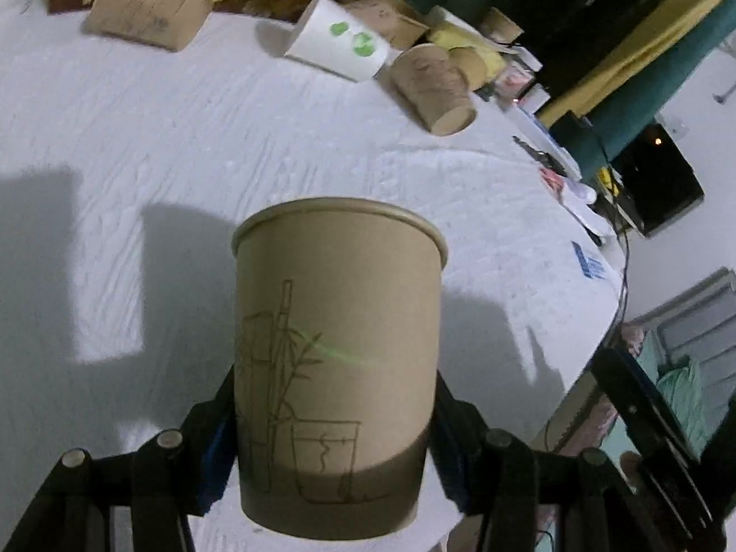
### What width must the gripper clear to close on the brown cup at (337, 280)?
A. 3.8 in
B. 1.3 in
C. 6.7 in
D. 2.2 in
D

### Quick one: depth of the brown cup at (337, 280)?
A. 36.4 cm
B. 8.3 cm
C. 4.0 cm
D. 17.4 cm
B

